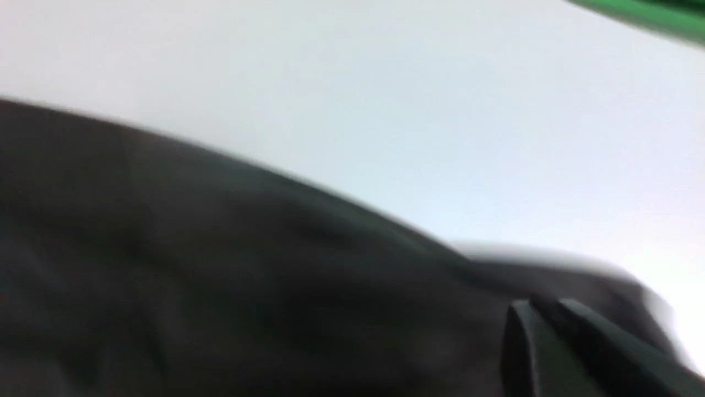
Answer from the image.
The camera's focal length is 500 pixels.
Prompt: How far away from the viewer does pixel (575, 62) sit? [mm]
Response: Pixel (575, 62) sits about 231 mm away.

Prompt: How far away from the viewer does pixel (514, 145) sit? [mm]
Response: Pixel (514, 145) sits about 226 mm away.

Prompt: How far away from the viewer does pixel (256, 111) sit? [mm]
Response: Pixel (256, 111) sits about 230 mm away.

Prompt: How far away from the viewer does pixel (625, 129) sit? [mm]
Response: Pixel (625, 129) sits about 227 mm away.

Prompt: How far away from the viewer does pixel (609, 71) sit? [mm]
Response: Pixel (609, 71) sits about 230 mm away.

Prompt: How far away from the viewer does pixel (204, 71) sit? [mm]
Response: Pixel (204, 71) sits about 233 mm away.

